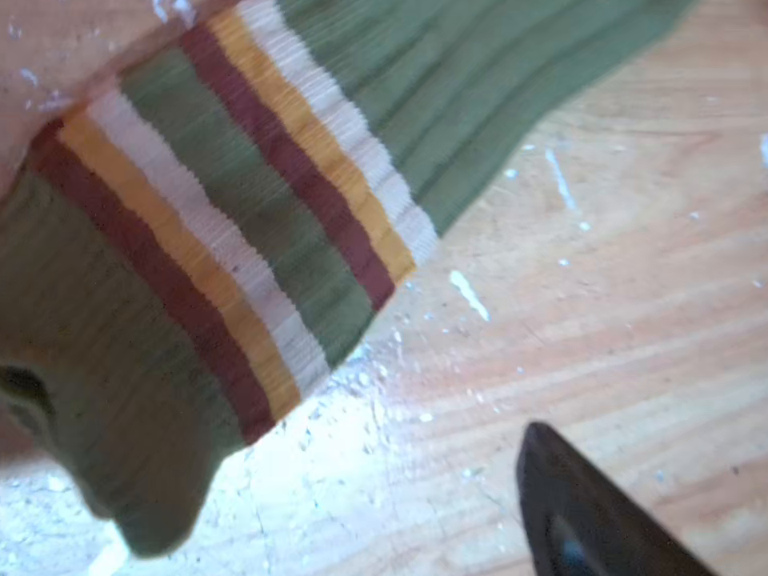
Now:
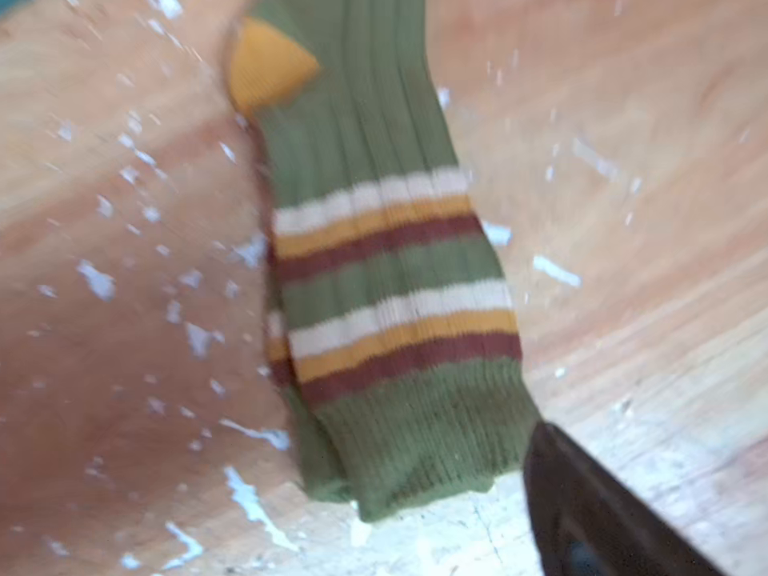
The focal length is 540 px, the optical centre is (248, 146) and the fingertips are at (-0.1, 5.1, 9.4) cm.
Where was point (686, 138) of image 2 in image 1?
[649, 194]
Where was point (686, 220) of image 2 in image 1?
[611, 285]
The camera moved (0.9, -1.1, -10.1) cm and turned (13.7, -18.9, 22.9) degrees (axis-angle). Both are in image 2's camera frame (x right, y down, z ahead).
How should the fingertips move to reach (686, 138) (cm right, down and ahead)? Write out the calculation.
In image 1: (649, 194)
Lens distortion: small
Corrected for the turn = (649, 194) rotated by (-13.7, 18.9, -22.9) degrees = (1051, 93)
Parallax in x = 1051 − 686 = 365 px
Pixels from centre = 1051 − 248 = 803 px
Depth = (focal length × move right − pixels from centre × move ahead) / parallax = (540 × 0.9 − 803 × (-10.1)) / 365 = (486 − (-8110.3)) / 365 = 8596.3 / 365 = 23.6 cm
Right of the camera = (x − centre x) × depth / focal length = (686 − 248) × 23.6 / 540 = 19.1 cm
Down from the camera = (y − centre y) × depth / focal length = (138 − 146) × 23.6 / 540 = -0.3 cm
Offset = (right, down, depth) − fingertips = (19.1, -0.3, 23.6) − (-0.1, 5.1, 9.4) = (19.2, -5.4, 14.2) cm
Between the fingers? no
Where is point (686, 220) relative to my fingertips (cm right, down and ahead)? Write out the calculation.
In image 1: (611, 285)
Lens distortion: small
Corrected for the turn = (611, 285) rotated by (-13.7, 18.9, -22.9) degrees = (1084, 237)
Parallax in x = 1084 − 686 = 398 px
Pixels from centre = 1084 − 248 = 836 px
Depth = (focal length × move right − pixels from centre × move ahead) / parallax = (540 × 0.9 − 836 × (-10.1)) / 398 = (486 − (-8443.6)) / 398 = 8929.6 / 398 = 22.4 cm
Right of the camera ≈ 18.2 cm
Down from the camera ≈ 2.9 cm
Offset = (right, down, depth) − fingertips = (18.2, 2.9, 22.4) − (-0.1, 5.1, 9.4) = (18.3, -2.2, 13.0) cm
Between the fingers? no
